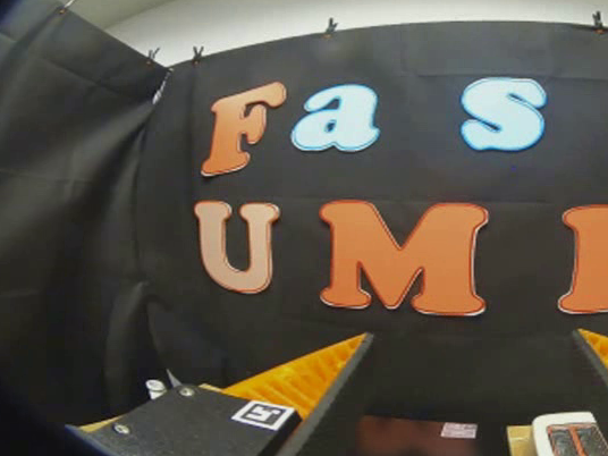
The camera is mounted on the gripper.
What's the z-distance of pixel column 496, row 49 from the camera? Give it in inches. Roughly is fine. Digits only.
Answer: 32
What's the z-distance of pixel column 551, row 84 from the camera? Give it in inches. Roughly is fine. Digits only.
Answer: 28
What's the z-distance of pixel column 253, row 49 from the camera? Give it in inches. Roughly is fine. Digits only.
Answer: 46
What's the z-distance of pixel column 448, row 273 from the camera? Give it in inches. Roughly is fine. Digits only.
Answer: 31
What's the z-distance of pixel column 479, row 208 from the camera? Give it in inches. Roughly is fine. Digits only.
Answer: 30
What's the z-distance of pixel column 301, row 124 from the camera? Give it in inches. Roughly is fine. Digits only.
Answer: 40
